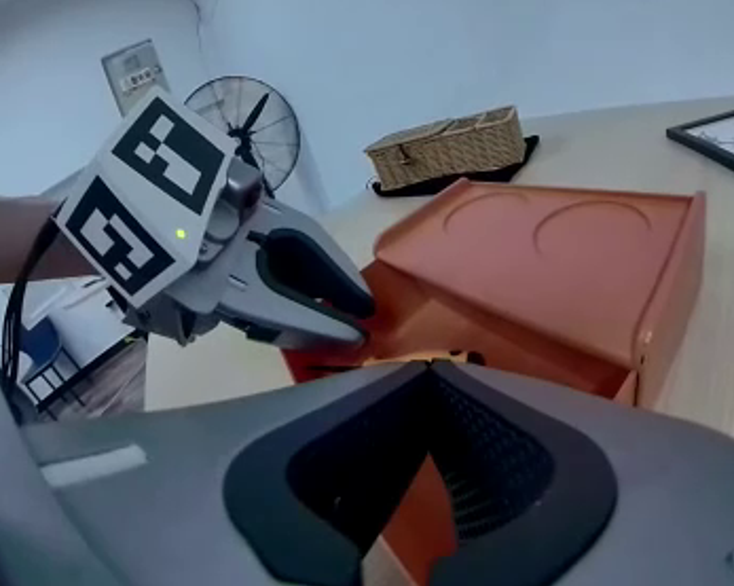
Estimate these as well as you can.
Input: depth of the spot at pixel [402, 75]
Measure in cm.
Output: Approximately 94.2 cm.
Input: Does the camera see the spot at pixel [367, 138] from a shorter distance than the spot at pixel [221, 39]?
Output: Yes.
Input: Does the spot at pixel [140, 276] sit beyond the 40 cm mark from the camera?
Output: No.
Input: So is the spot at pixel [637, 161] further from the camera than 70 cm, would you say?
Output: No.
